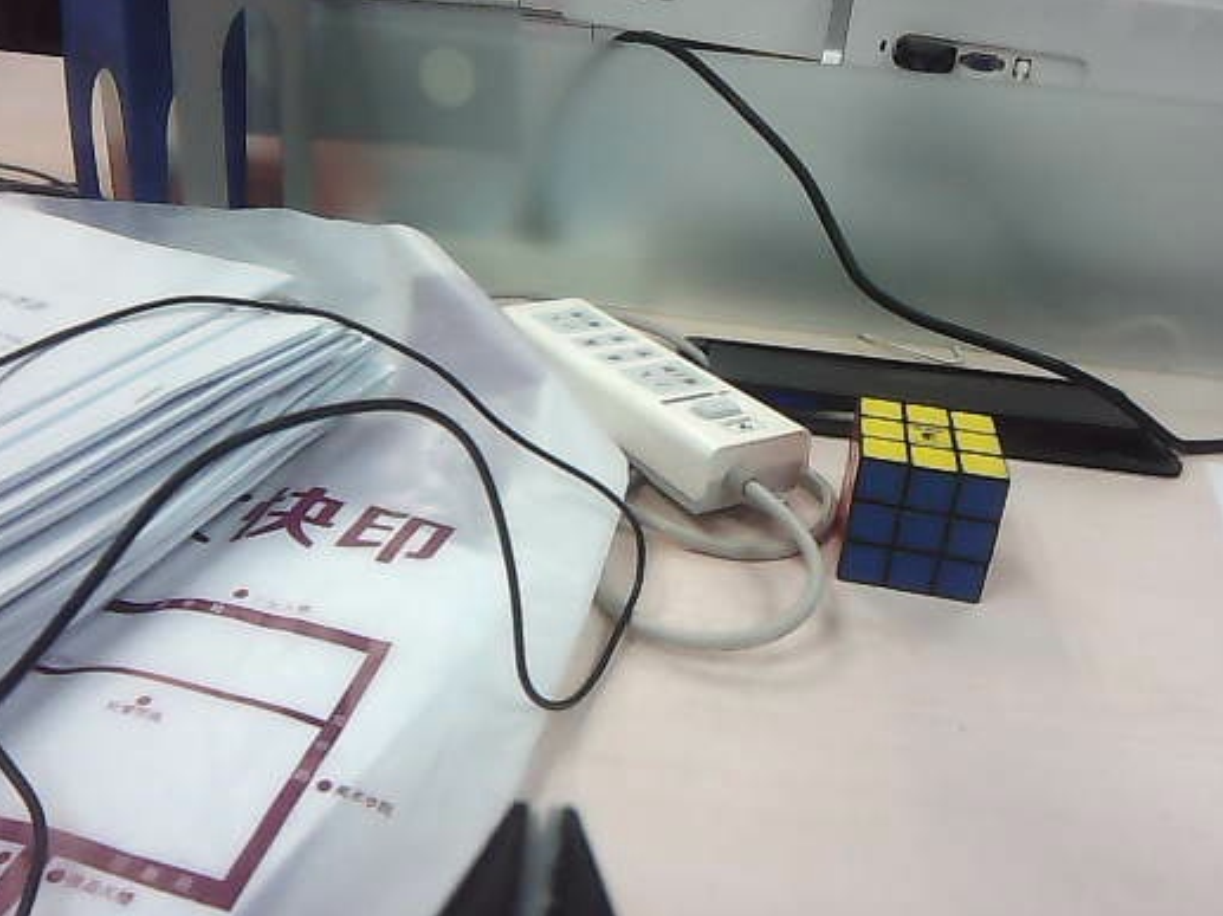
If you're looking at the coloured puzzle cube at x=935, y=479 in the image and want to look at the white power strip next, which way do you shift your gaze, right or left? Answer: left
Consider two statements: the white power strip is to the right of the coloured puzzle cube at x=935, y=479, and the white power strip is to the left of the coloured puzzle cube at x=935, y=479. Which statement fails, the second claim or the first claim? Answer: the first claim
